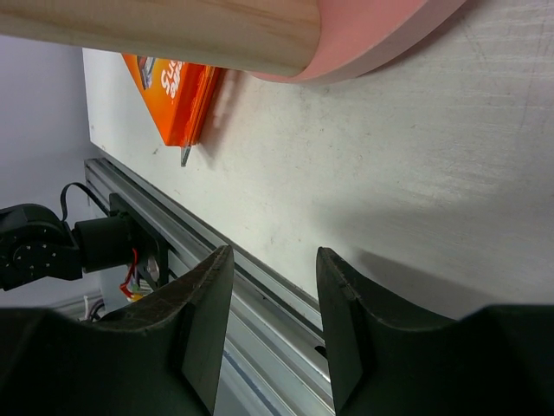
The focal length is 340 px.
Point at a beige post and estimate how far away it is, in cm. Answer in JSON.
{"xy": [270, 36], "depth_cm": 10.6}
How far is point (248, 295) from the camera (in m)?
0.243
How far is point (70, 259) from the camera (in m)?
0.359
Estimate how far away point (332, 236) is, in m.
0.164
